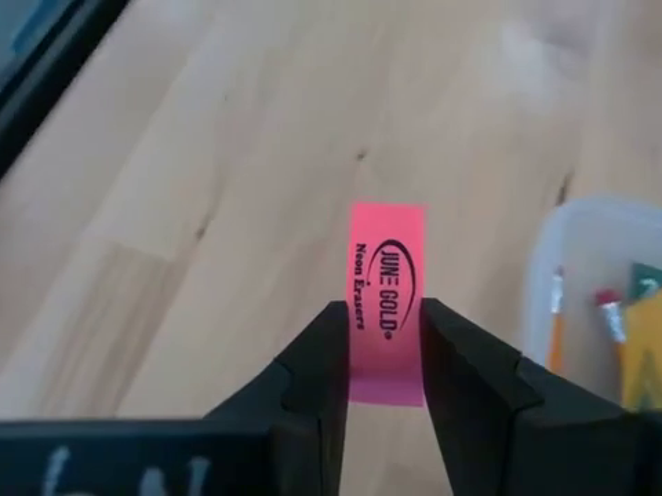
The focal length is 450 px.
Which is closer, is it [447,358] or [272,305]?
[447,358]

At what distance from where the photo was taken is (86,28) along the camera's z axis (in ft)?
0.732

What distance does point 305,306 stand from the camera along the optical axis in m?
0.172

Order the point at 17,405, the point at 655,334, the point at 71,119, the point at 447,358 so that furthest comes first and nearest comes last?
the point at 71,119, the point at 17,405, the point at 655,334, the point at 447,358

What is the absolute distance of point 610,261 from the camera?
0.571 feet

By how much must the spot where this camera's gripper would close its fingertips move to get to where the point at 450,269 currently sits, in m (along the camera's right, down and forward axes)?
(0.034, -0.010, 0.068)

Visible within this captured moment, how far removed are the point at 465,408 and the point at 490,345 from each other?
1.2cm

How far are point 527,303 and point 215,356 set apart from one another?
11.8cm

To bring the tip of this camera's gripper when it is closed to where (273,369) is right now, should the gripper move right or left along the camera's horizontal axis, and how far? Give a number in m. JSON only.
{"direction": "left", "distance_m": 0.023}

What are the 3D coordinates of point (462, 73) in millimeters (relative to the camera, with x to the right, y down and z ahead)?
(64, -84, 215)

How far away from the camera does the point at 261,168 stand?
0.195 meters

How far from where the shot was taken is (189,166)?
196mm

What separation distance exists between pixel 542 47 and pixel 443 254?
0.417ft

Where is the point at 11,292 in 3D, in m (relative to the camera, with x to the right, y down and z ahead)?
(-0.123, 0.017, 0.175)

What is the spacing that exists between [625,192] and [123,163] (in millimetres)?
219

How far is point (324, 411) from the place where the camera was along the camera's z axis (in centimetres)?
6.1

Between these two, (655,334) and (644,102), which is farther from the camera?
(644,102)

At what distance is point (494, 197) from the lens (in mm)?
189

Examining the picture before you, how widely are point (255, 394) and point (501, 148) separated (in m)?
0.174

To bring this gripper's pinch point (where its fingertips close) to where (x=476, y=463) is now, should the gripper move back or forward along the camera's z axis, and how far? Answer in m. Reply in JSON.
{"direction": "back", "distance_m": 0.038}

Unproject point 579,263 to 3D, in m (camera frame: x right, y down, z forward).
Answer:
(0.099, 0.006, 0.174)

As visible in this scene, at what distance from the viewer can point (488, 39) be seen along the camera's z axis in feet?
0.732

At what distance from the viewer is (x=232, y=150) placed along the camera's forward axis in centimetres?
19.9

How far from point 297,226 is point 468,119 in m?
0.094

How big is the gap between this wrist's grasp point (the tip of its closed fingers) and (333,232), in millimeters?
80

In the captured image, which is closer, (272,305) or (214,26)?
(272,305)

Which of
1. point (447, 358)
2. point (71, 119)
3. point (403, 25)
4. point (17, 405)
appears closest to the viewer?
point (447, 358)
